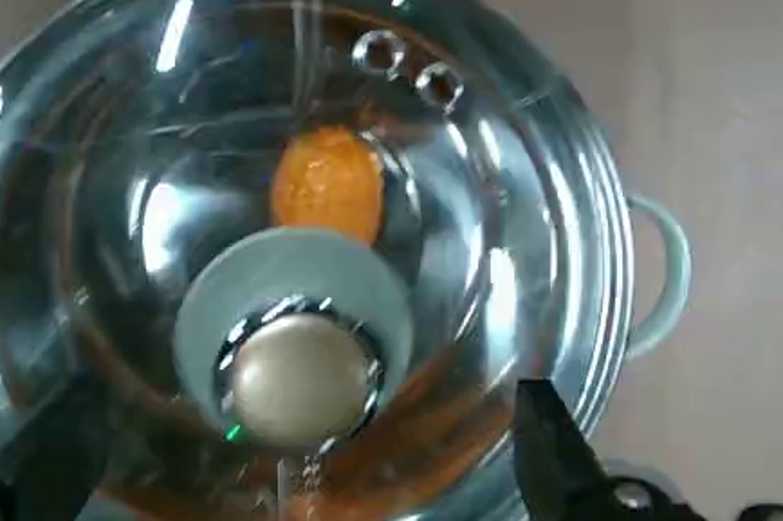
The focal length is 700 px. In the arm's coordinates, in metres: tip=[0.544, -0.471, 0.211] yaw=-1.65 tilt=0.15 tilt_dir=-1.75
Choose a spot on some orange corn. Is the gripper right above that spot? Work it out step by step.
Orange corn: pixel (325, 182)
Spot straight below the gripper: (311, 373)
Gap right in the picture ≈ 0.015 m
Gap up in the picture ≈ 0.024 m
Picture right, in the arm's axes = (cos(yaw), sin(yaw)) = (cos(-1.65), sin(-1.65)) = (-0.079, -0.997)
Picture up, in the arm's axes = (-sin(yaw), cos(yaw)) = (0.997, -0.079)
Move = gap right × picture right + gap up × picture up = 0.015 × (-0.079, -0.997) + 0.024 × (0.997, -0.079) = (0.023, -0.017) m
Goal = tip + move = (0.544, -0.471) + (0.023, -0.017) = (0.567, -0.488) m
Distance to move = √(0.023² + (-0.017)²) = 0.029 m
Lined up (within 0.02 m)? 0.029 ≥ 0.02, so no
